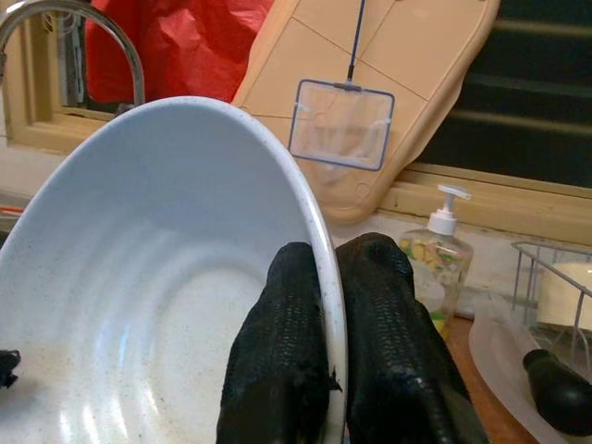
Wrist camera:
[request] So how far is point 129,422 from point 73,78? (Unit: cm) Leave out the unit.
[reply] 71.2
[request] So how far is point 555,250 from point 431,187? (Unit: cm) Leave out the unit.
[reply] 17.9
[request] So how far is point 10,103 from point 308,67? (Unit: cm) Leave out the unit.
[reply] 52.9
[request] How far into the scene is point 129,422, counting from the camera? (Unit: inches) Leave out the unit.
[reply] 5.9
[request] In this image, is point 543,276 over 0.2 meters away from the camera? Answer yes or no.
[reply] yes
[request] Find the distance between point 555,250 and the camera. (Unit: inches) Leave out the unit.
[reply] 19.3
